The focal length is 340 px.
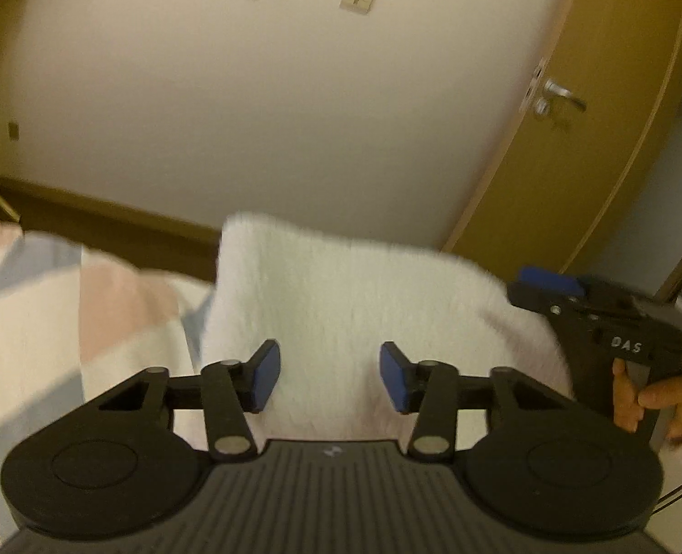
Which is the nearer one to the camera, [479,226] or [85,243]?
[479,226]

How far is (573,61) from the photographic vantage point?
62.2cm

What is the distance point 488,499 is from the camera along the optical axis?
0.048 meters

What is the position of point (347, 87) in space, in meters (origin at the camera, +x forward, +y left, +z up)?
(0.973, -0.025, 0.607)

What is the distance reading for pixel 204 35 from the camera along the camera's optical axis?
0.815m

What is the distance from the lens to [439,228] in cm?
134.6

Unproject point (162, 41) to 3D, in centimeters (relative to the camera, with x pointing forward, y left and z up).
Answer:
(80.0, 58.2, 77.0)

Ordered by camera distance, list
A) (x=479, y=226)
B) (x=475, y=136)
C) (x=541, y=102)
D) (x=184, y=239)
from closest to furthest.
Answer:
1. (x=541, y=102)
2. (x=479, y=226)
3. (x=475, y=136)
4. (x=184, y=239)

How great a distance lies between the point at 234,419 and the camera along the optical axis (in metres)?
0.071

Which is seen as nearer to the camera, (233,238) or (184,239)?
(233,238)

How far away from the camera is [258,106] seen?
997 mm

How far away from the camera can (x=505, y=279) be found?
1.182m

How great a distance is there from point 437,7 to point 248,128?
0.757m

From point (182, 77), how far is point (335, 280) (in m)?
1.079

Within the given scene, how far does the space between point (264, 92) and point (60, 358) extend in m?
1.008

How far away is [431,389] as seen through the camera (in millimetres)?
85

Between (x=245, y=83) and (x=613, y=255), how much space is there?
1988 millimetres

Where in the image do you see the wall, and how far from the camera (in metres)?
[270, 111], 1.012 metres

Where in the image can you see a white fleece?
(339, 302)
